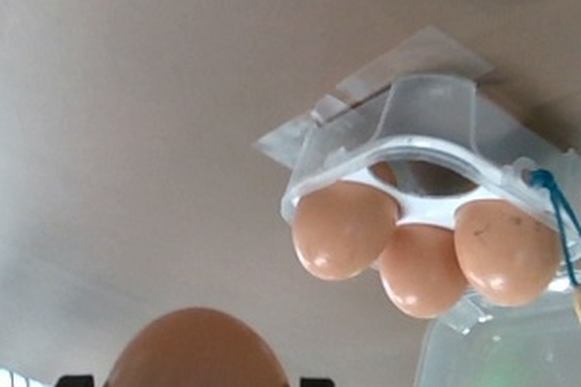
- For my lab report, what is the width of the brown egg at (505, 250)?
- 4.0cm.
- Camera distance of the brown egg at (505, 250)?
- 27.3cm.
